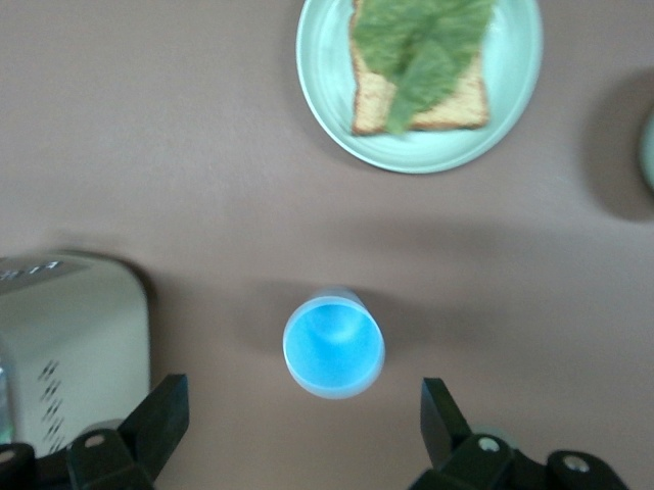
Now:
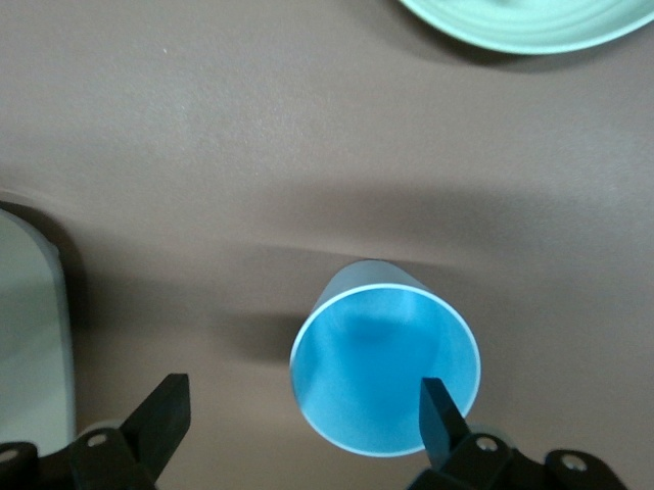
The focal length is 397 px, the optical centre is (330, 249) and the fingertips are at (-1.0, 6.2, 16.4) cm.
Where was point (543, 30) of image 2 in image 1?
[422, 155]
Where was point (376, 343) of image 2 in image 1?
[336, 338]
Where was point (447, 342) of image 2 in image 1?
[368, 339]
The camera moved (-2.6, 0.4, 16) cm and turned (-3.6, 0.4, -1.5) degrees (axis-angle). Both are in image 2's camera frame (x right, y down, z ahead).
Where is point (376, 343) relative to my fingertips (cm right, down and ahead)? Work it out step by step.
Match in image 1: (336, 338)
Lens distortion: small
Without the rotation = (336, 338) rotated by (3.6, -0.4, 1.5) degrees = (331, 312)
Parallax in x = 331 - 376 = -45 px
Pixels from centre = 331 - 330 = 1 px
Depth = (focal length * move right - pixels from centre * move ahead) / parallax = (397 * (-2.6) - 1 * 16) / (-45) = (-1032.2 - 16) / (-45) = -1048.2 / (-45) = 23.3 cm
Right of the camera = (x - centre x) * depth / focal length = (376 - 330) * 23.3 / 397 = 2.7 cm
Down from the camera = (y - centre y) * depth / focal length = (343 - 249) * 23.3 / 397 = 5.5 cm
From the fingertips = (right, down, depth) - fingertips = (2.7, 5.5, 23.3) - (-1.0, 6.2, 16.4) = (3.7, -0.7, 6.9) cm
Between the fingers? no
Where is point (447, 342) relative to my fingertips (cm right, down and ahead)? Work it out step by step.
Match in image 1: (368, 339)
Lens distortion: small
Without the rotation = (368, 339) rotated by (3.6, -0.4, 1.5) degrees = (363, 314)
Parallax in x = 363 - 447 = -84 px
Pixels from centre = 363 - 330 = 33 px
Depth = (focal length * move right - pixels from centre * move ahead) / parallax = (397 * (-2.6) - 33 * 16) / (-84) = (-1032.2 - 528) / (-84) = -1560.2 / (-84) = 18.6 cm
Right of the camera = (x - centre x) * depth / focal length = (447 - 330) * 18.6 / 397 = 5.5 cm
Down from the camera = (y - centre y) * depth / focal length = (342 - 249) * 18.6 / 397 = 4.4 cm
From the fingertips = (right, down, depth) - fingertips = (5.5, 4.4, 18.6) - (-1.0, 6.2, 16.4) = (6.5, -1.8, 2.2) cm
Between the fingers? no
